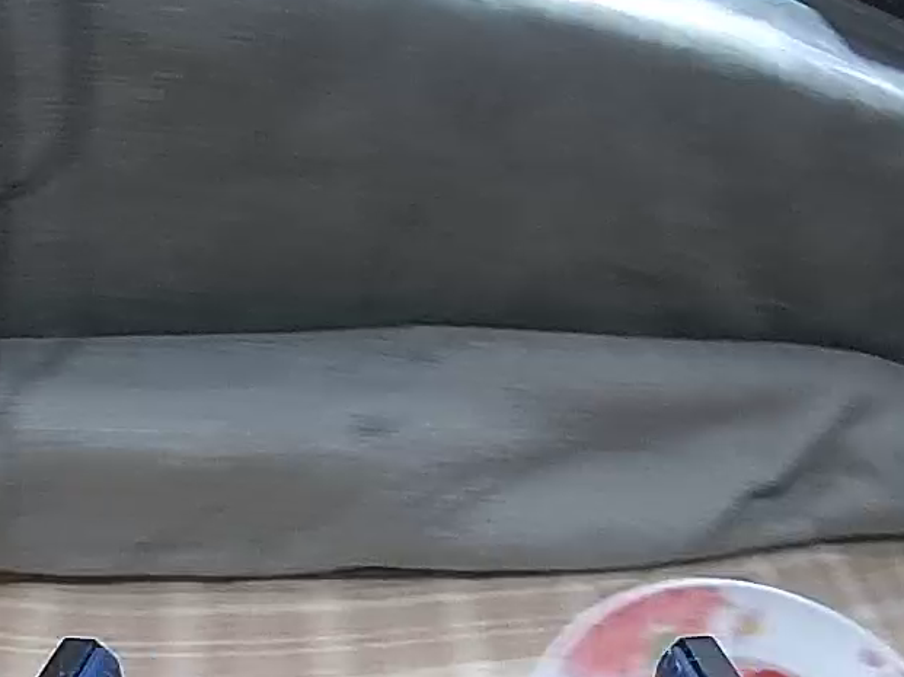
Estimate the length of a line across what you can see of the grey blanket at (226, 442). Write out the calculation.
Physical size ≈ 8.1 cm
Edges: (223, 575), (229, 336)
Apparent size = √((229 − 223)² + (575 − 336)²) = 239 px
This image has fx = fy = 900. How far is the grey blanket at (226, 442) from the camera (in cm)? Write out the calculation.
Depth = focal length × physical size / apparent size = 900 × 8.1 / 239 = 30.5 cm
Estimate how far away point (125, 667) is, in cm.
26.9
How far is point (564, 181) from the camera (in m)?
0.306
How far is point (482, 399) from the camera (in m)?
0.317
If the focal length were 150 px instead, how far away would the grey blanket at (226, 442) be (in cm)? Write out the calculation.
Depth = focal length × physical size / apparent size = 150 × 8.1 / 239 = 5.1 cm
